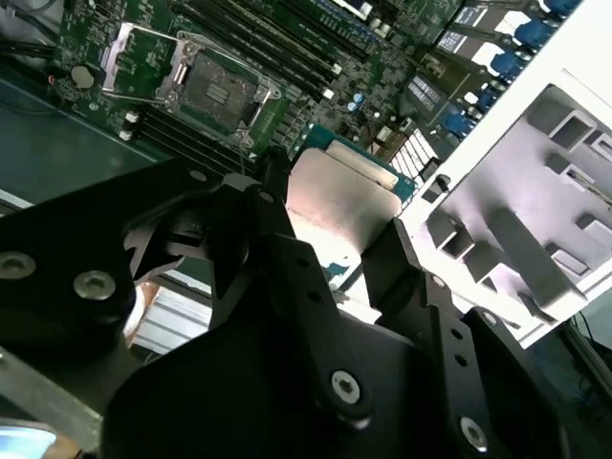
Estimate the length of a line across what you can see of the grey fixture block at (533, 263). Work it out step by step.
Real size ≈ 3.1 cm
Endpoints: (520, 275), (546, 252)
Size in pixels = sqrt((546 - 520)^2 + (275 - 252)^2) = 35 px
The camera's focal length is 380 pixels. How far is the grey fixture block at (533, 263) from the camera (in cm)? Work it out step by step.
Distance from the camera = focal length * real size / size in pixels = 380 * 3.1 / 35 = 33.7 cm
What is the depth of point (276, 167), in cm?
13.8
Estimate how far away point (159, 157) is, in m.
0.388
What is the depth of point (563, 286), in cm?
30.6
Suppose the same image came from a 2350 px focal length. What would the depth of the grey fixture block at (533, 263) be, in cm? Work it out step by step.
Distance from the camera = focal length * real size / size in pixels = 2350 * 3.1 / 35 = 208.1 cm
